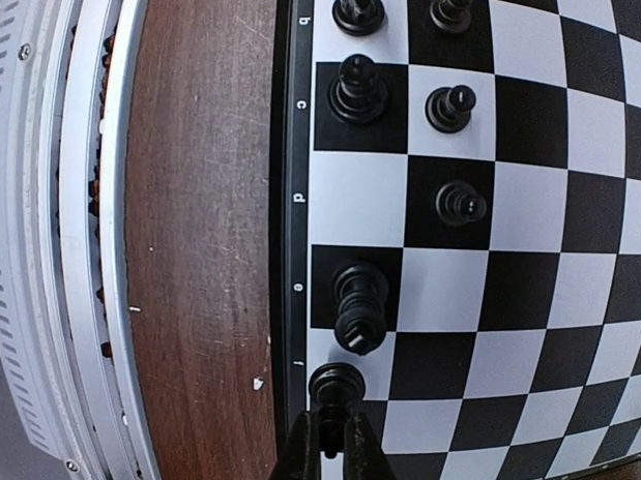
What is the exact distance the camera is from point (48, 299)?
157mm

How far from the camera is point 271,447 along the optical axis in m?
0.160

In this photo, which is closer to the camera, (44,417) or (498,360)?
(498,360)

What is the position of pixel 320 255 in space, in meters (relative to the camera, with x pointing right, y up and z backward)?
(0.000, -0.005, -0.121)

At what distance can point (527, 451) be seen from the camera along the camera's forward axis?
0.130 metres

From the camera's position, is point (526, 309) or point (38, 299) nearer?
point (526, 309)

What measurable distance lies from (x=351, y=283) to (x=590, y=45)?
0.135 m

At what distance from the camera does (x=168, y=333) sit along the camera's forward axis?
153mm

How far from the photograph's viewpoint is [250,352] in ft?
0.491

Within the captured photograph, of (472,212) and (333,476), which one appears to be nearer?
(472,212)

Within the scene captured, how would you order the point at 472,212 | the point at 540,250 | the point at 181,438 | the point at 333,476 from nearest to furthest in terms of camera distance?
the point at 472,212
the point at 540,250
the point at 333,476
the point at 181,438

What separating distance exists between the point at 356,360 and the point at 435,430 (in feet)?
0.169

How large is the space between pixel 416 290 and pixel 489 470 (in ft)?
0.357

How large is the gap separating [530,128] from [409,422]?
12.5 cm

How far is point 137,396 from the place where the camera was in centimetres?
16.4

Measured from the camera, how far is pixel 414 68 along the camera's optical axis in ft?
0.350

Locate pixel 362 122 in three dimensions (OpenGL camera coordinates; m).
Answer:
(0.014, 0.038, -0.108)

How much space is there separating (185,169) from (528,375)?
0.168m

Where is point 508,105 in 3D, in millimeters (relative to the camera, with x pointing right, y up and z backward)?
(66, 48, -105)

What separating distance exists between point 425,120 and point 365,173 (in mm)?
27

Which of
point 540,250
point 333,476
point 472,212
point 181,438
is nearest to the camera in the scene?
point 472,212

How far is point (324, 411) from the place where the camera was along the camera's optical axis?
0.098 metres

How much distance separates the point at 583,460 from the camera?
0.130 meters
